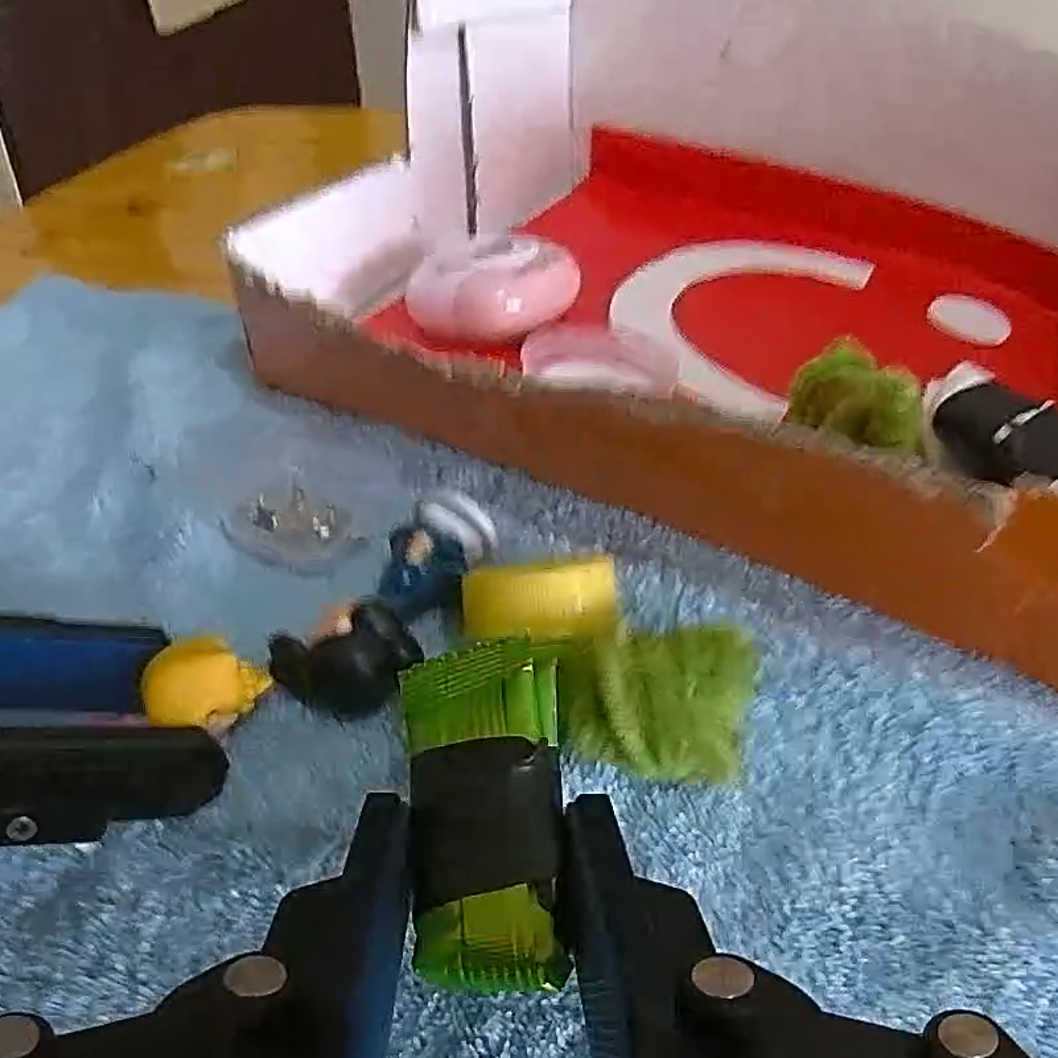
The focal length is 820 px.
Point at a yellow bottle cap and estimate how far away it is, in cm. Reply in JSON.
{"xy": [538, 597], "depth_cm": 14.1}
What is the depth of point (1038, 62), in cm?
18.1
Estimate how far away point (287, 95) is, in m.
1.25
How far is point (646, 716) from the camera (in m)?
0.13
